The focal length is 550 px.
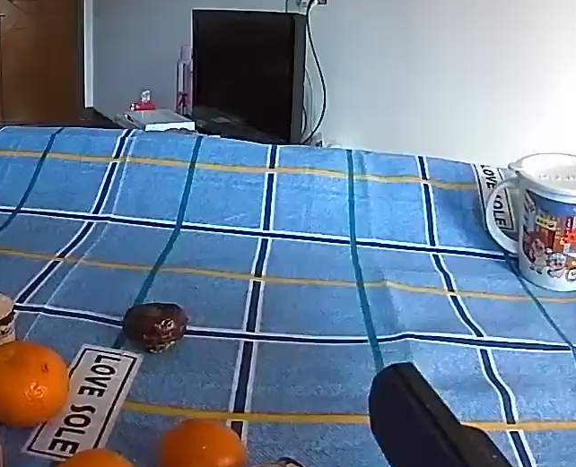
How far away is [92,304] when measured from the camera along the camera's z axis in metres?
0.355

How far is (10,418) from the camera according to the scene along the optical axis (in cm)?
22.5

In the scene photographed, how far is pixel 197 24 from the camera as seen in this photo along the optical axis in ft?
7.253

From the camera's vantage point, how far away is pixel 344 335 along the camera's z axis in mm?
355

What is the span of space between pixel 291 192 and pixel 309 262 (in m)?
0.098

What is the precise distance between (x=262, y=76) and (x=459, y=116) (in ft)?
2.485

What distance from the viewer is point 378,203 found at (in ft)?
1.727

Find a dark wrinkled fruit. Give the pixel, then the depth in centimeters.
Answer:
[156,324], 30.9 centimeters

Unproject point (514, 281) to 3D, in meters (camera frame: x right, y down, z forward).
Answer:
(0.204, 0.042, 0.461)

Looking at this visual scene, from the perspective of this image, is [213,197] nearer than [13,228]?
No

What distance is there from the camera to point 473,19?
1.313 m

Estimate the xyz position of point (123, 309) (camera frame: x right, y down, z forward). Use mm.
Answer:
(-108, 52, 353)

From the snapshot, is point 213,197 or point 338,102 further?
point 338,102

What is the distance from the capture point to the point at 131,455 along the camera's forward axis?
235 mm

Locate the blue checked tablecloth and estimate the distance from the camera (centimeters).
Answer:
(311,234), 49.7 centimeters

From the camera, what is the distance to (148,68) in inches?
127.93

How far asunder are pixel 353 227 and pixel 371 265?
0.198ft

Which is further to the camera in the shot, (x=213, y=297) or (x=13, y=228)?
(x=13, y=228)

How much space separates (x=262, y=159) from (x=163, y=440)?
0.359m

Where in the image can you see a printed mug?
(562,229)
